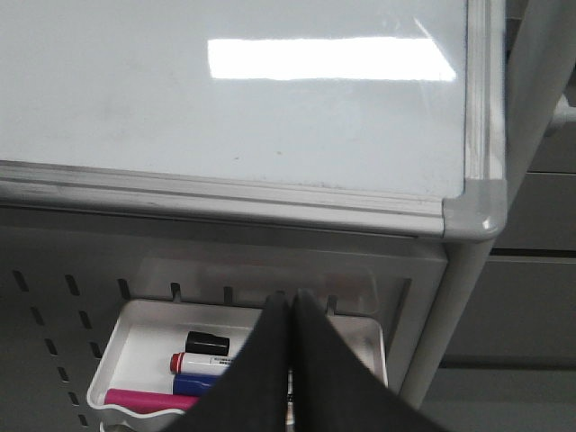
[request] With x growing to the right, is centre_x minus the blue marker at [193, 384]'s x greater than zero?
[reply] yes
[request] Seen from the wrist camera, if a straight sideways move brings the gripper against the blue marker at [193, 384], which side of the blue marker at [193, 384], left or right, gets touched?
[reply] right
[request] Scanning sideways across the image, starting from which edge, left or right, would the red-capped marker at [200, 363] turn up later?
[reply] right
